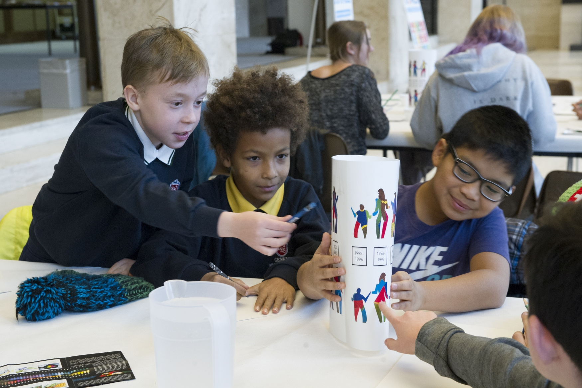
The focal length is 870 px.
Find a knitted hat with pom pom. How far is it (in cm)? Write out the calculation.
Location: (75, 292)
Endpoints: (16, 299), (152, 285)
Size in pixels = √((152 − 16)² + (299 − 285)²) = 137 px
Physical size ≈ 27.2 cm
Depth = focal length × physical size ÷ size in pixels = 870 × 27.2 ÷ 137 = 172.7 cm
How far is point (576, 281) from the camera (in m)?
1.173
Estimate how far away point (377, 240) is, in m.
1.529
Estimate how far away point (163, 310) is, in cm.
137.8
